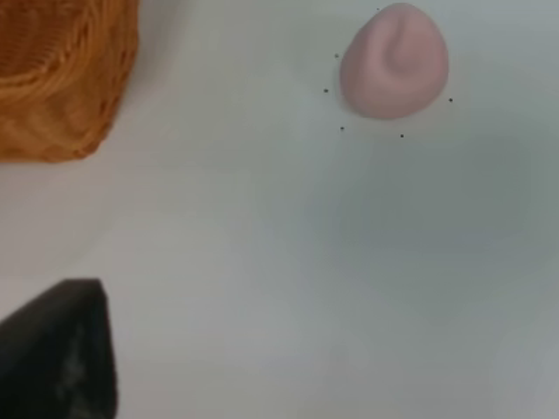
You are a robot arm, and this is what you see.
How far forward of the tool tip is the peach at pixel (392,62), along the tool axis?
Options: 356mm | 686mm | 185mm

356mm

